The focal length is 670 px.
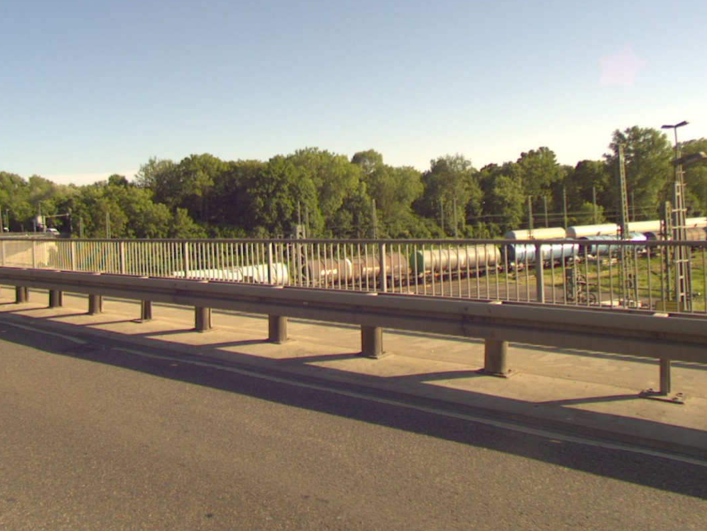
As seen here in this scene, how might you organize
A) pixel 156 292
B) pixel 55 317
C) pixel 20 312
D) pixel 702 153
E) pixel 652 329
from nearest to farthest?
pixel 652 329 → pixel 156 292 → pixel 55 317 → pixel 20 312 → pixel 702 153

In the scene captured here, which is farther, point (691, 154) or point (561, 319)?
point (691, 154)

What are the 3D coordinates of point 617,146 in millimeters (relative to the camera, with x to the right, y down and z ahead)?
(22480, -10027, 59485)

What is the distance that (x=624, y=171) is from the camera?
196 feet

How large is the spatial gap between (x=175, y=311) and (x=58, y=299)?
242cm

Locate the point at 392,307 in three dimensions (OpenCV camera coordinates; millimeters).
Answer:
(353, 379, 6447)

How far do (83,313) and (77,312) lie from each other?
0.30 m

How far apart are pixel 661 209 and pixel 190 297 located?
3657 cm

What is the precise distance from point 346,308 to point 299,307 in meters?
0.58

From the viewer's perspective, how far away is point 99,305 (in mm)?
10073

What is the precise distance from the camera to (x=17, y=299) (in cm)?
1170

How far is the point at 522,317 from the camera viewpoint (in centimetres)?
575

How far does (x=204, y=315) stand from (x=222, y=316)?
0.30 m

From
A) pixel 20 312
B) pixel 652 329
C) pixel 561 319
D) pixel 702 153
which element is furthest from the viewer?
pixel 702 153

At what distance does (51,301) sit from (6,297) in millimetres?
1641

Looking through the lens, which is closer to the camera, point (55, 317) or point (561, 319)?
point (561, 319)

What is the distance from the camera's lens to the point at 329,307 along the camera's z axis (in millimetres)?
6819

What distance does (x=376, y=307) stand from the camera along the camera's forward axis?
6630 mm

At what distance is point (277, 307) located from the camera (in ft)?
23.8

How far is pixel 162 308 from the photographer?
410 inches

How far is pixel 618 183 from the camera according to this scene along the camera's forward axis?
60029 mm

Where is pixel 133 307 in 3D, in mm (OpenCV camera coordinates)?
(-3595, 669, 10634)

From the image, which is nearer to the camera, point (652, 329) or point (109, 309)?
point (652, 329)
